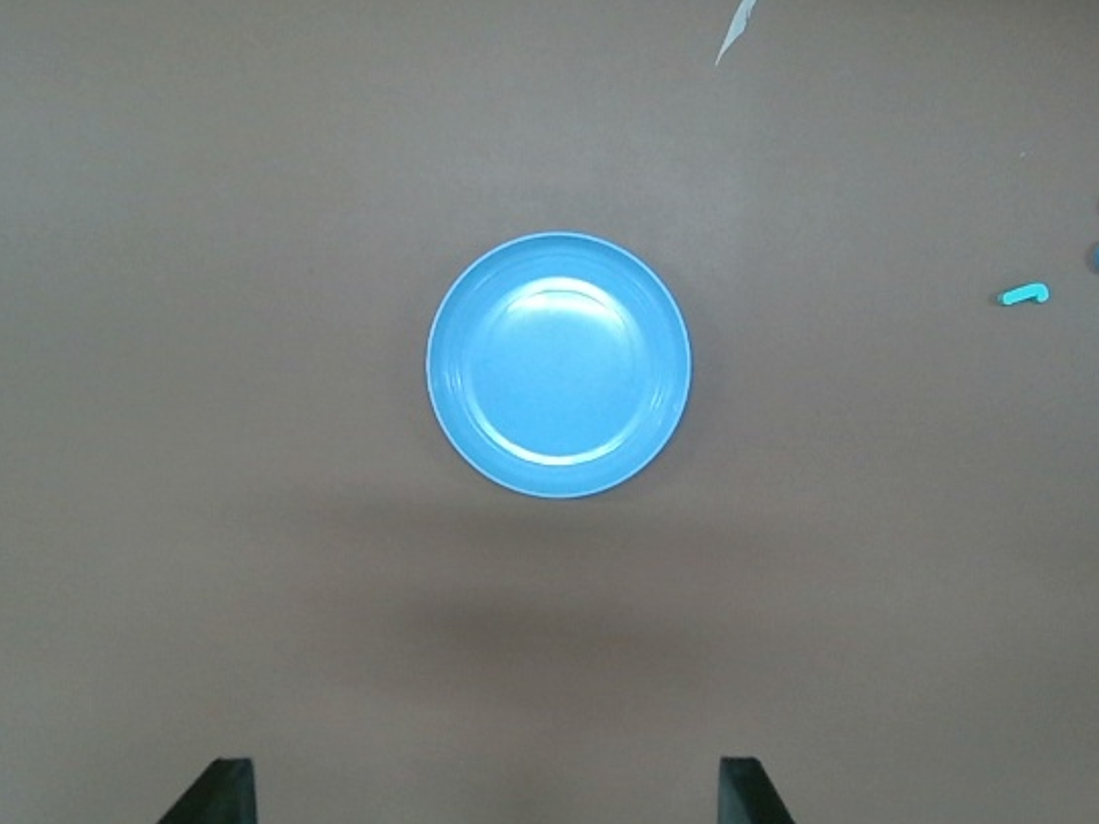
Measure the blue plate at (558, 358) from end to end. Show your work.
Actual size: about 19.7 cm
Opposite edges: (426, 365), (690, 365)
Size in the image = 690 - 426 = 264 px
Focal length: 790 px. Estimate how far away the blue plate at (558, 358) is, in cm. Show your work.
Depth = focal length * actual size / size in the image = 790 * 19.7 / 264 = 59.0 cm
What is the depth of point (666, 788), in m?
0.673
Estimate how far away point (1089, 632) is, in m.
0.633
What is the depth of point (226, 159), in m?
0.596
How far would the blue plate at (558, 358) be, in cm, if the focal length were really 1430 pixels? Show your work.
Depth = focal length * actual size / size in the image = 1430 * 19.7 / 264 = 106.7 cm
